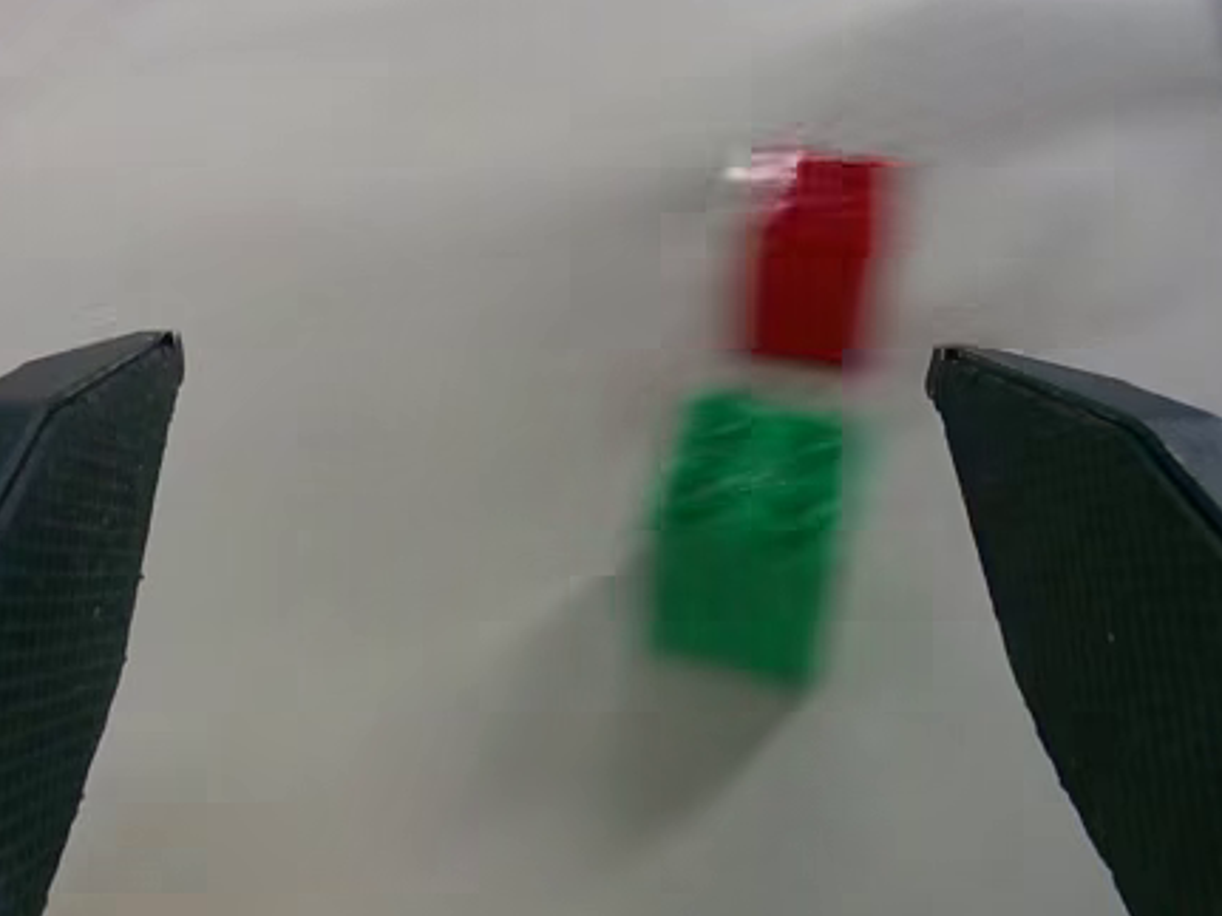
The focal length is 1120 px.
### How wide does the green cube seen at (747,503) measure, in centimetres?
That'd be about 3 cm.

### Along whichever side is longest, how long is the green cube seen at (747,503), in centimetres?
Roughly 5 cm.

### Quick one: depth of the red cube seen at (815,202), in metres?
The depth is 0.24 m.

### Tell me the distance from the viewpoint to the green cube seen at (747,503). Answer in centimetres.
Roughly 18 cm.

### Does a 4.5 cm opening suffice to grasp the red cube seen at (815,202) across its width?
Yes

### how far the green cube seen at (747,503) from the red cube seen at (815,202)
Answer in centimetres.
That's roughly 9 cm.

